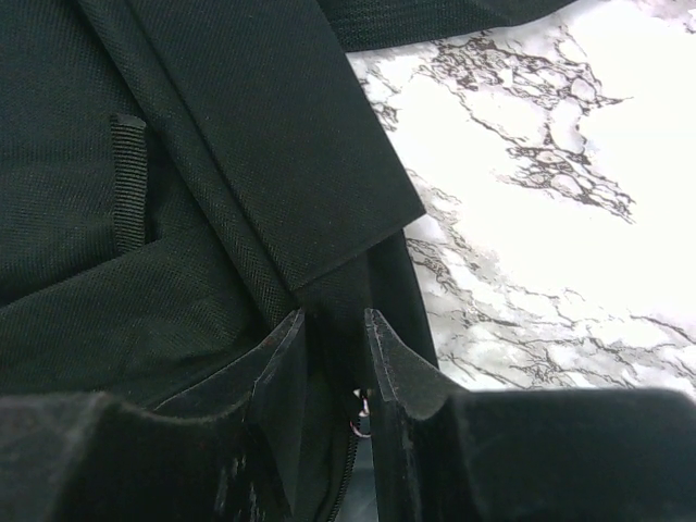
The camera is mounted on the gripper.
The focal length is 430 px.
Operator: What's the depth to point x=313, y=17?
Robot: Looks like 15.9 cm.
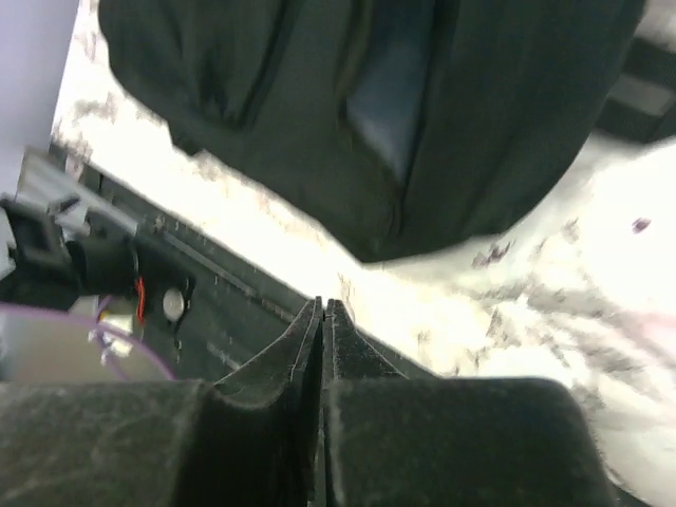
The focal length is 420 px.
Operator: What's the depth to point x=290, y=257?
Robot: Looks like 35.0 cm.
